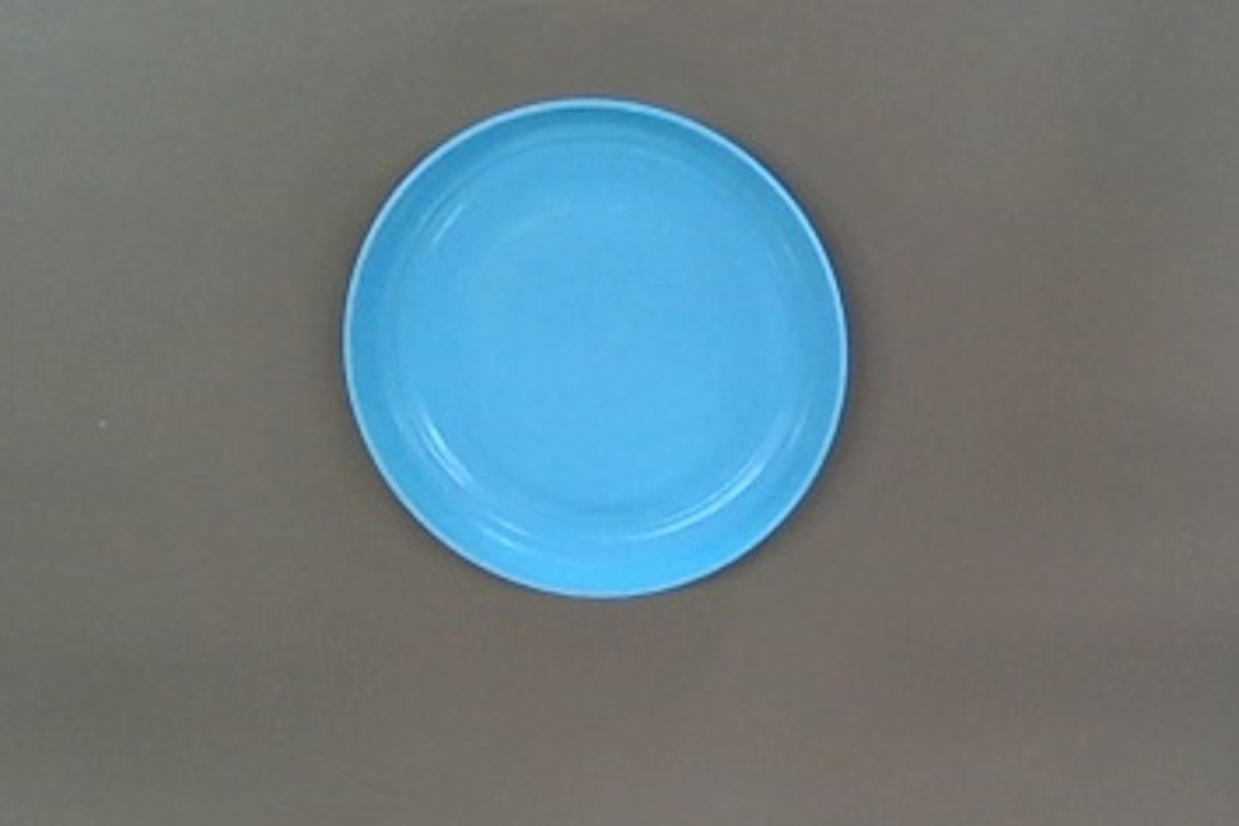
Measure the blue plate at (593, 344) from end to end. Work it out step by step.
Physical size ≈ 20.1 cm
Edge pixels: (348, 348), (845, 348)
Size in pixels = 845 − 348 = 497 px
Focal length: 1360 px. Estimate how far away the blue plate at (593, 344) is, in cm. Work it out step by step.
Distance from the camera = focal length × physical size ÷ size in pixels = 1360 × 20.1 ÷ 497 = 55.0 cm
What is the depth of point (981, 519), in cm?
58.5
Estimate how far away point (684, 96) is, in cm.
53.4
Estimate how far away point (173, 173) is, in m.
0.541
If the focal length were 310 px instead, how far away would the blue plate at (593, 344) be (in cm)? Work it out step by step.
Distance from the camera = focal length × physical size ÷ size in pixels = 310 × 20.1 ÷ 497 = 12.5 cm
